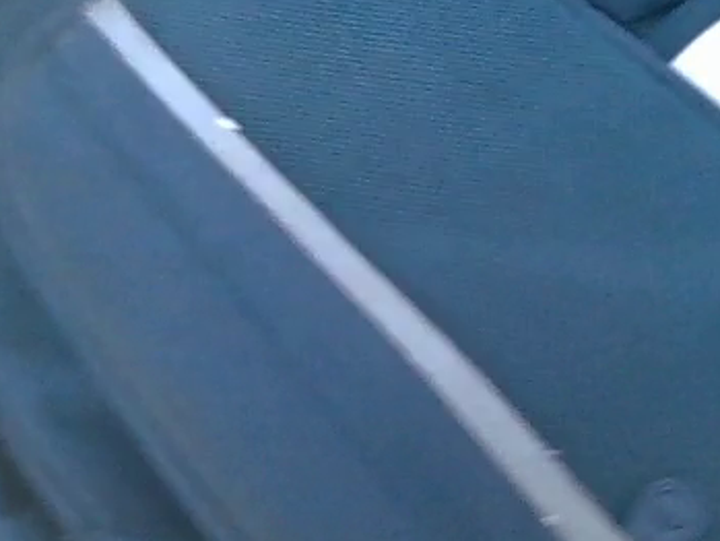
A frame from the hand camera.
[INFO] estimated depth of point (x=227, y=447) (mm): 179
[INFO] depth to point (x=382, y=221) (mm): 194
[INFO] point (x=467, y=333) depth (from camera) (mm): 182
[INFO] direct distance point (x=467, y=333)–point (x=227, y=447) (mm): 59
